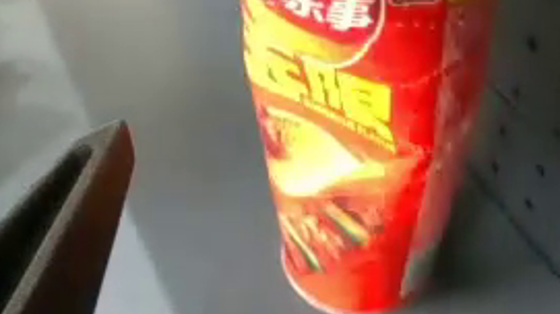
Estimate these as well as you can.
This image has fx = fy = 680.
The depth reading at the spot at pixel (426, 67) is 16.8 cm.
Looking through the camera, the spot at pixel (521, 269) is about 29.5 cm away.
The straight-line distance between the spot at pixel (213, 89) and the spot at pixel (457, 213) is 14.5 cm.
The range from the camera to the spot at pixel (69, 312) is 9.7 cm.
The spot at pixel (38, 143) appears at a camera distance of 35.4 cm.
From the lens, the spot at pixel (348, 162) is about 20.7 cm away.
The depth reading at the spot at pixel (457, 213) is 31.4 cm.
